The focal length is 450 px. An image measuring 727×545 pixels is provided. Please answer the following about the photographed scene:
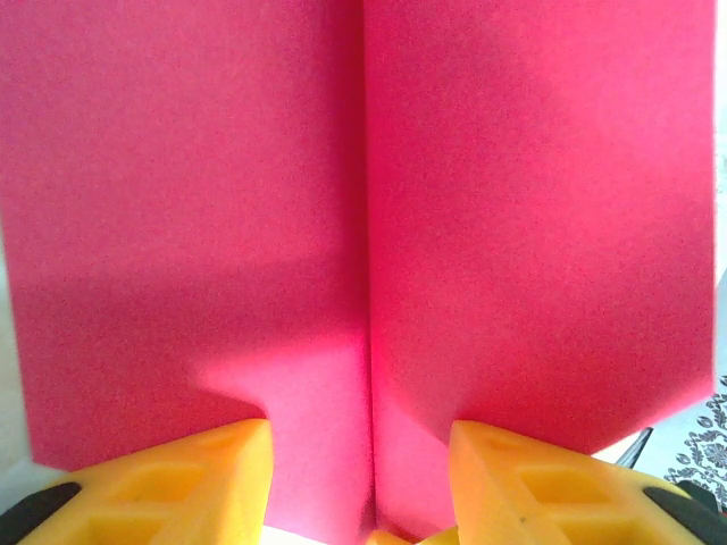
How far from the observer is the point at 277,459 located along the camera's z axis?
0.094 m

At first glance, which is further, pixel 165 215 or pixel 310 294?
pixel 310 294

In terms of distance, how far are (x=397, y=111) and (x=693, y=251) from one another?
0.052 meters

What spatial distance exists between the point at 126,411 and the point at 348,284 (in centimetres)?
4.6

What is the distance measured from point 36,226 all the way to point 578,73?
7.5 cm

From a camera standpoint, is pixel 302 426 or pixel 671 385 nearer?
pixel 671 385

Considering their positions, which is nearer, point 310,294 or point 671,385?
point 671,385

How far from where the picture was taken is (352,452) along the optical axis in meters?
0.113

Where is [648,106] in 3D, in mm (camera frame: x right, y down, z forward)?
(39, -23, 60)

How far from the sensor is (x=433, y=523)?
115mm

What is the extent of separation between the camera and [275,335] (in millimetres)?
84

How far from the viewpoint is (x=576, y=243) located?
0.225 feet

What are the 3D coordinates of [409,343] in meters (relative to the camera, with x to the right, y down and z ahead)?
(0.011, 0.014, 0.094)

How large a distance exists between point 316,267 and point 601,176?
0.050 meters

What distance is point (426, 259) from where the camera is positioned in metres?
0.086

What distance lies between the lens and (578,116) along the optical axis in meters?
0.064

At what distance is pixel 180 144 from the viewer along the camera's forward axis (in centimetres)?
6.3
